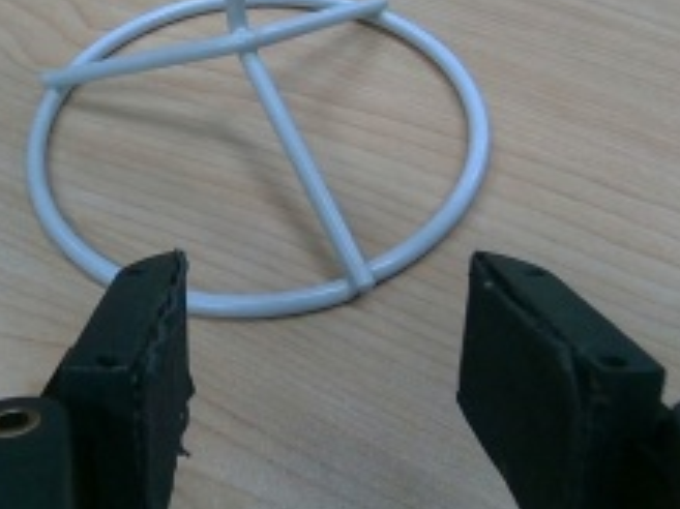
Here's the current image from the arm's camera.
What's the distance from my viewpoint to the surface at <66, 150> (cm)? 19.7 centimetres
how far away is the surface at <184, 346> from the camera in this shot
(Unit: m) 0.095 metres
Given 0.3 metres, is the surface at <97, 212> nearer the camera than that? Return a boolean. True
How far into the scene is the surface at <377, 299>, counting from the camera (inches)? 6.7 inches
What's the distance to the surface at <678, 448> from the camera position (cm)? 6.8 centimetres
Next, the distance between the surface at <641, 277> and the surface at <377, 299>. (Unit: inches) 2.6 inches
